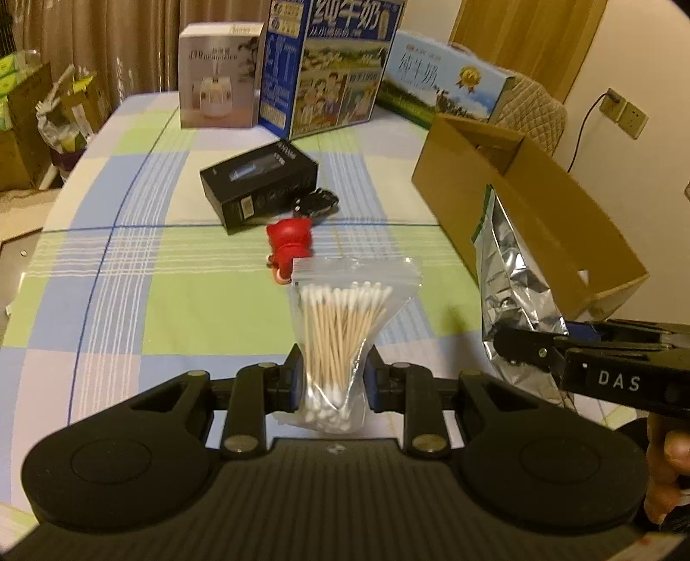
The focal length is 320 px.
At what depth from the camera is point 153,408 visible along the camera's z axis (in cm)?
7.5

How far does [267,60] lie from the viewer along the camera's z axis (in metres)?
0.44

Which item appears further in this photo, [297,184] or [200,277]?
[297,184]

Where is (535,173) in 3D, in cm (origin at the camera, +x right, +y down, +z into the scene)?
(35.2, -17.7, 47.0)

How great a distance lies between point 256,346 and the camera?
0.28 m

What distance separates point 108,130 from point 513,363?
2.293 feet

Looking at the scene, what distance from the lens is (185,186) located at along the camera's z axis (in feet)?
1.31

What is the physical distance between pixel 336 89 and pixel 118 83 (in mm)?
1379

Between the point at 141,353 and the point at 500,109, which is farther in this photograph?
the point at 500,109

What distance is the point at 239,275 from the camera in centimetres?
33.0

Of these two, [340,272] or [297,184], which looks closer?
[340,272]

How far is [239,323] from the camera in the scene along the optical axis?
0.29m

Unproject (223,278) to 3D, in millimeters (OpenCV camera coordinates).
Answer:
(-118, 5, 323)

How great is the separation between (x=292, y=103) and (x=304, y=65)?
66 mm

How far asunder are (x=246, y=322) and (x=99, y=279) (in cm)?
18.0

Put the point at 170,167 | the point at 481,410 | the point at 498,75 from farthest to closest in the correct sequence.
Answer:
the point at 498,75 > the point at 170,167 > the point at 481,410

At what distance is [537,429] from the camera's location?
56mm

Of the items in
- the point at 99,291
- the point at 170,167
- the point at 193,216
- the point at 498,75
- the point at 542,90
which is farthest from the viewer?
the point at 542,90

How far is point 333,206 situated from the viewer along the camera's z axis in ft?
1.33

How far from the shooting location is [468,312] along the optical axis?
14.07 inches

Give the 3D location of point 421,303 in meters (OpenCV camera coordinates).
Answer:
(0.096, 0.033, 0.352)

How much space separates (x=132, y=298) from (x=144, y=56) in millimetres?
1484

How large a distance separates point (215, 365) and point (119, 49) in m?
1.62
